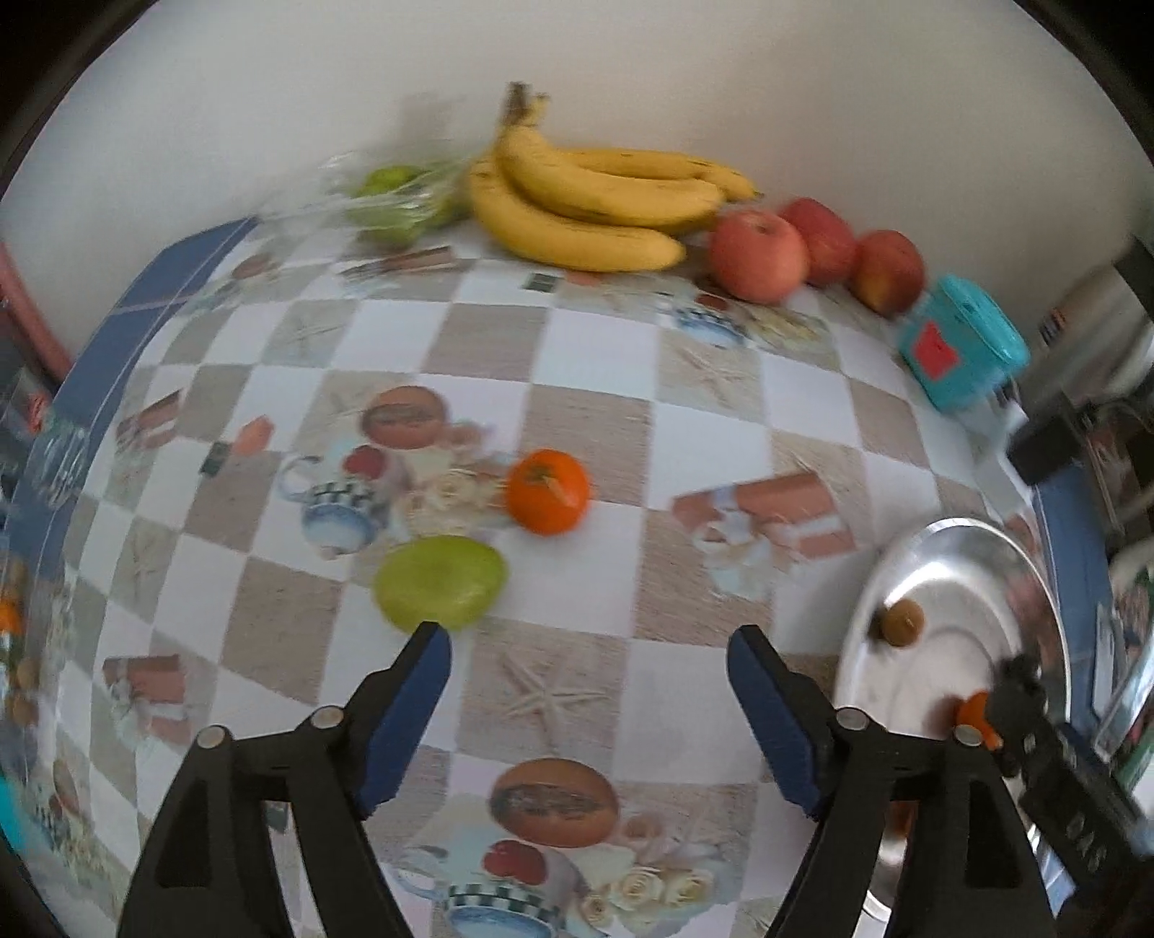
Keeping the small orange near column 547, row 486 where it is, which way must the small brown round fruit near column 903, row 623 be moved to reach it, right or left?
left

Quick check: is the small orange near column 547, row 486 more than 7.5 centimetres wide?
No

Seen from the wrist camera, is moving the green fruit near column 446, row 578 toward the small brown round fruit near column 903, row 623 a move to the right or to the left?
right

